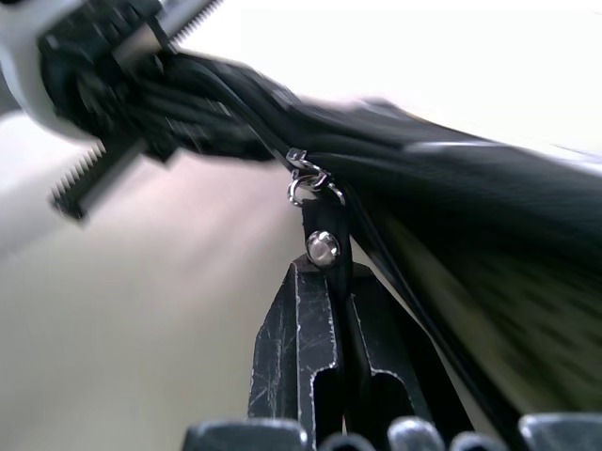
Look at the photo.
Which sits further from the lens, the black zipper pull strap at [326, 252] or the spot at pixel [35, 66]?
That would be the spot at pixel [35, 66].
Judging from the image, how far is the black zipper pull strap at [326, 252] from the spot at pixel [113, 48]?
My estimate is 4.1 inches.
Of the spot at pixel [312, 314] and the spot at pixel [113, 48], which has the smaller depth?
The nearer one is the spot at pixel [312, 314].
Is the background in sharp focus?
No, it's blurry
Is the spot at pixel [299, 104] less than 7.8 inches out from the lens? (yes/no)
Yes
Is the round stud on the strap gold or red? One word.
Silver
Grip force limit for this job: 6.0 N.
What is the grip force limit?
6.0 N
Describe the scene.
Black gripper jaws hold or meet a short black strap with a round silver stud, attached to a metal ring. Behind it, a dark, blurry item runs across the view, and a black toothed part on a white body sits at the upper left. The background is pale and out of focus.
